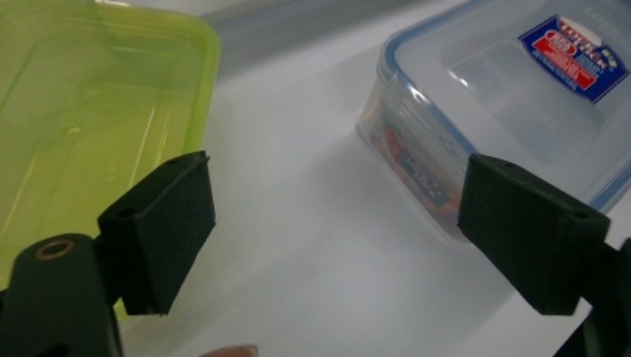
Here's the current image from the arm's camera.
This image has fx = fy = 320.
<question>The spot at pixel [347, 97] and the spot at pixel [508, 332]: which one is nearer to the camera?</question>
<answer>The spot at pixel [508, 332]</answer>
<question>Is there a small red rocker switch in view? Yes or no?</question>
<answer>No</answer>
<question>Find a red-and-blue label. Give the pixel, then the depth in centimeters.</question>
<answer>[573, 60], 17cm</answer>
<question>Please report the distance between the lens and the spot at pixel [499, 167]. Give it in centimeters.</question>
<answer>~9cm</answer>
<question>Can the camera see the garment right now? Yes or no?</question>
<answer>No</answer>
